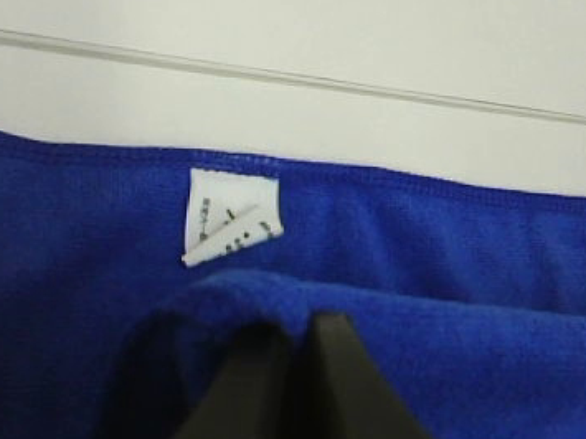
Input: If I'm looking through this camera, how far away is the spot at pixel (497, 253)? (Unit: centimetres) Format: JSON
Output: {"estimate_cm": 25.2}
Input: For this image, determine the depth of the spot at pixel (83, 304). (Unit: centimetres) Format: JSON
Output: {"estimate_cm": 19.1}
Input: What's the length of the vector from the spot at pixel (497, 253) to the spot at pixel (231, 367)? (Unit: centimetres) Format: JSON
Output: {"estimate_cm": 16.8}
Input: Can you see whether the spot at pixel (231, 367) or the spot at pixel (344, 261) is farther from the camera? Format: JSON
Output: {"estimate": "spot at pixel (344, 261)"}
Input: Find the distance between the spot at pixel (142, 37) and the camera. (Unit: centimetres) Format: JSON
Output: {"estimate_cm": 22.7}
